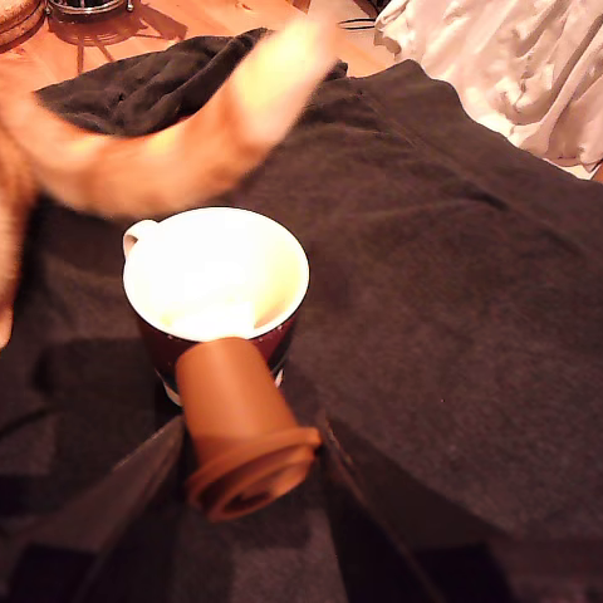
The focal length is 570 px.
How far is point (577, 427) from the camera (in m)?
0.284
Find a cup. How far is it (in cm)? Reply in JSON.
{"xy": [212, 273], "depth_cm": 29.2}
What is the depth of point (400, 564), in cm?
7.6
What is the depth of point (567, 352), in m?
0.312
